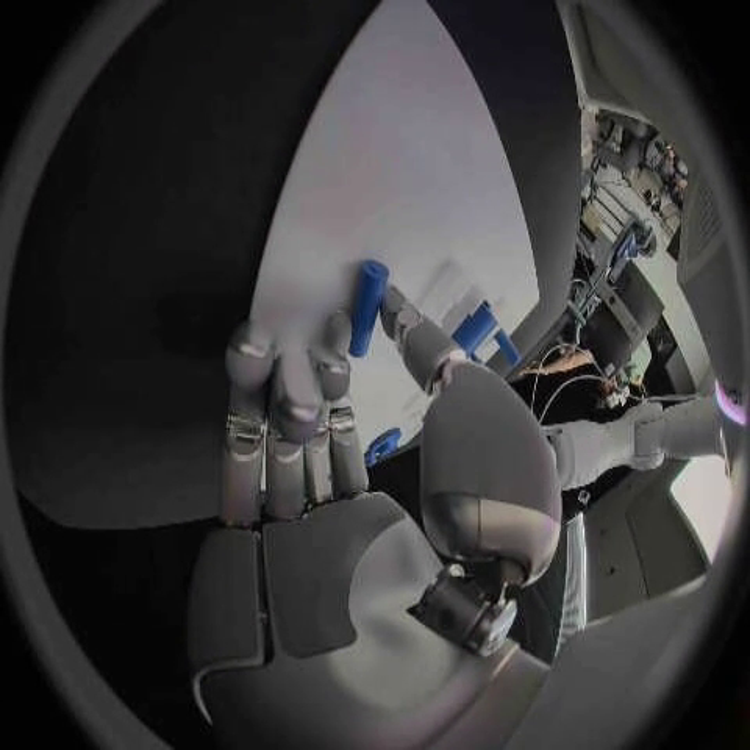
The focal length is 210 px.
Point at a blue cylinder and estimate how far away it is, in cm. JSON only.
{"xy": [374, 277], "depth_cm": 10.4}
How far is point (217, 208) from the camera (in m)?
0.060
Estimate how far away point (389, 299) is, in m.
0.115
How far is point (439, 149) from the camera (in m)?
0.077
